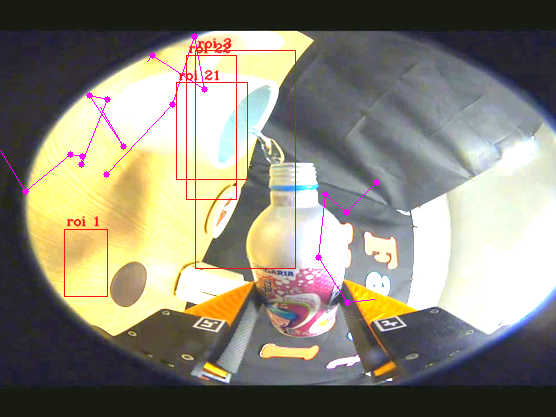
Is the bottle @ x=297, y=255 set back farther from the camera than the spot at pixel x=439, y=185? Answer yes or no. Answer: no
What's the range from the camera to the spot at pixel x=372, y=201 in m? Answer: Roughly 1.049 metres from the viewpoint.
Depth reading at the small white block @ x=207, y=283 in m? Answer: 0.456 metres from the camera.
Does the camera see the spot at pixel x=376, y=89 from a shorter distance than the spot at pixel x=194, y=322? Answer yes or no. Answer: no
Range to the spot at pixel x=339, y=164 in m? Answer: It's roughly 0.884 metres from the lens.
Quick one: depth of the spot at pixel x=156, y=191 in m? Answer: 0.196 metres.
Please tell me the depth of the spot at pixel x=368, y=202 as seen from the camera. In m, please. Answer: 1.043 metres, roughly.
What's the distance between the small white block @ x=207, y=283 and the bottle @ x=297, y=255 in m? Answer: The distance is about 0.463 metres.
